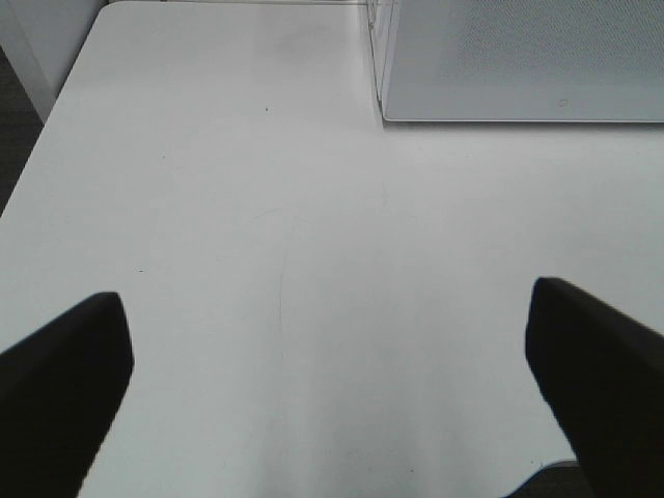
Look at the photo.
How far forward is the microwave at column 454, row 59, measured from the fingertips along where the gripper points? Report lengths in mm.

393

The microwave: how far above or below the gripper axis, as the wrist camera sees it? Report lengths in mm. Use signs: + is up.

48

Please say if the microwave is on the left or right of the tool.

right

